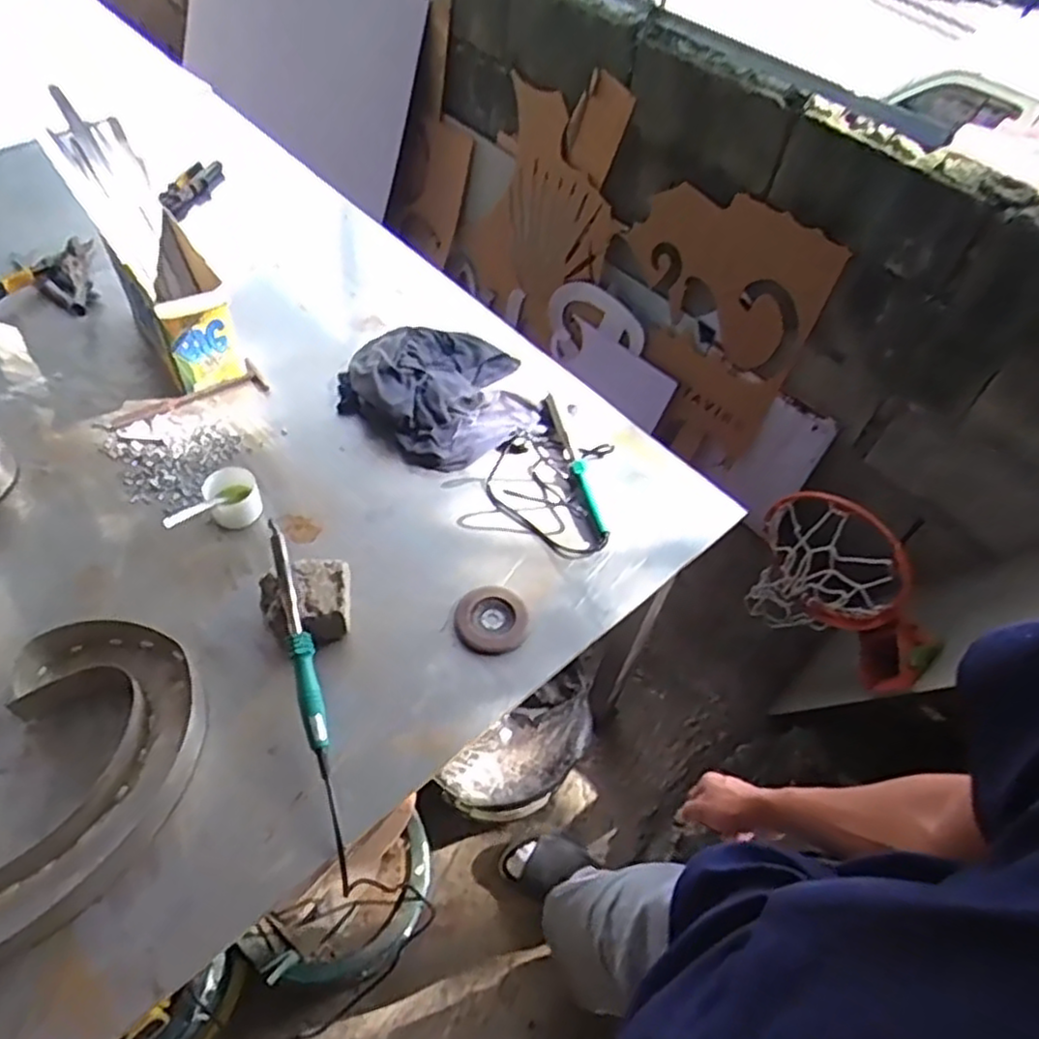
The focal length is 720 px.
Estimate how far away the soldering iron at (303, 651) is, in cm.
80.4
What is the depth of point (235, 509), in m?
0.91
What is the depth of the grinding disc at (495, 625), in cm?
89.5
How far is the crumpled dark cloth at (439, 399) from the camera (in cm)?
111.5
